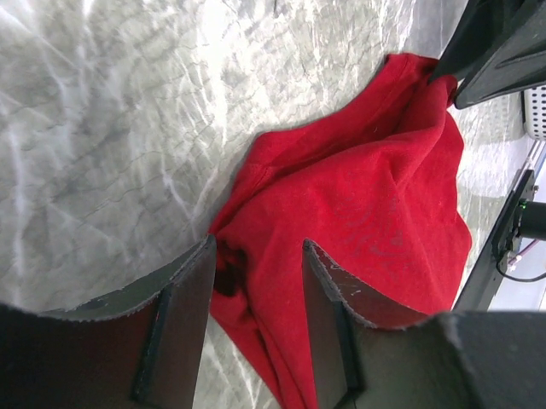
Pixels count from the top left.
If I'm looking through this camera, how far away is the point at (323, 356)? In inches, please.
3.5 in
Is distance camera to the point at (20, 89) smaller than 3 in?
no
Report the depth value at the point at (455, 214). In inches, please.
12.9 in
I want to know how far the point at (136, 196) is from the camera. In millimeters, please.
147 mm
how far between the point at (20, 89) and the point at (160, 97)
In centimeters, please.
5.1 cm
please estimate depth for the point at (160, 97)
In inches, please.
5.8 in
